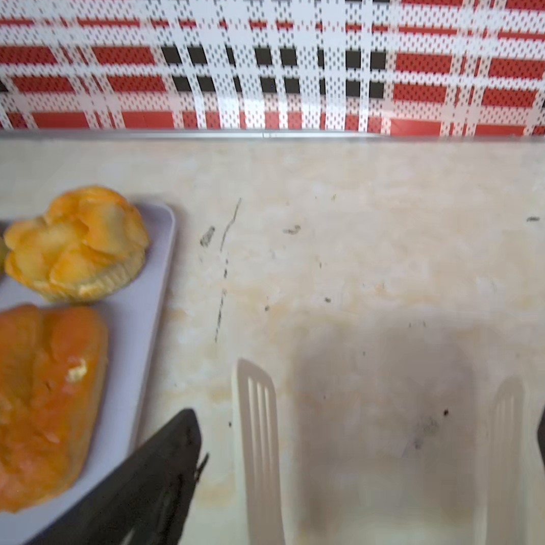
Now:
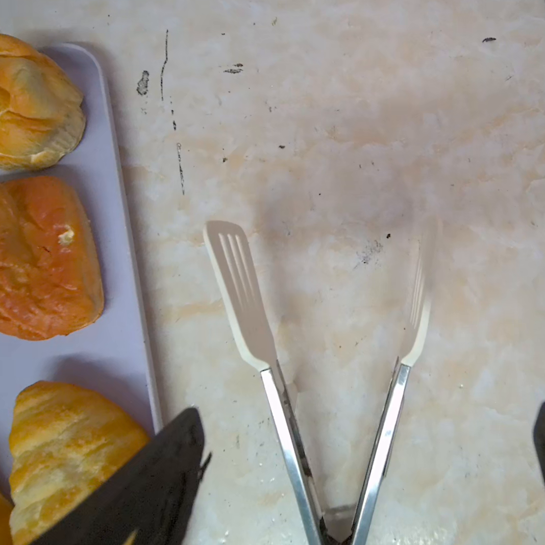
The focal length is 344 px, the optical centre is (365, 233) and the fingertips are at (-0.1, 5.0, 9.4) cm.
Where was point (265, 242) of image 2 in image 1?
[295, 406]
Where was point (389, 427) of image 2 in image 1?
out of view
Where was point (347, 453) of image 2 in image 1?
out of view
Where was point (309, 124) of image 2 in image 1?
[357, 280]
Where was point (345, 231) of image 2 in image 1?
[392, 401]
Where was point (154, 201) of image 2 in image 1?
[182, 345]
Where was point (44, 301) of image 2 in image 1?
[13, 453]
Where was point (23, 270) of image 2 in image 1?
[10, 407]
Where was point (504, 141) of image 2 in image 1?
out of view
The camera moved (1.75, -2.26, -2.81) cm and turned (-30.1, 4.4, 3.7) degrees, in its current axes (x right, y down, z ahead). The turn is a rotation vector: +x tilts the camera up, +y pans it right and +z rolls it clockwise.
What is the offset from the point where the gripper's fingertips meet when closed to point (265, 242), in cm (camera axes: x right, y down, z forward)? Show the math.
Same point in image 1: (295, 406)
Lens distortion: small, but non-square pixels can throw off triangulation
Depth by eye ≈ 26.5 cm
Right of the camera = (x - centre x) × depth / focal length = (265 - 365) × 26.5 / 344 = -7.7 cm
Down from the camera = (y - centre y) × depth / focal length = (242 - 233) × 26.5 / 344 = 0.7 cm
Offset = (right, down, depth) - fingertips = (-7.7, 0.7, 26.5) - (-0.1, 5.0, 9.4) = (-7.6, -4.3, 17.1) cm
Would the fingertips close on that exact spot? no
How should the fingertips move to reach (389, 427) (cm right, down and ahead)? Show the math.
Same point in image 1: out of view, so can't triangulate
Depth by eye ≈ 23.6 cm
Right of the camera ≈ 1.6 cm
Down from the camera ≈ 12.5 cm
Offset = (right, down, depth) - fingertips = (1.6, 12.5, 23.6) - (-0.1, 5.0, 9.4) = (1.7, 7.5, 14.2) cm
Would the fingertips close on that exact spot? no
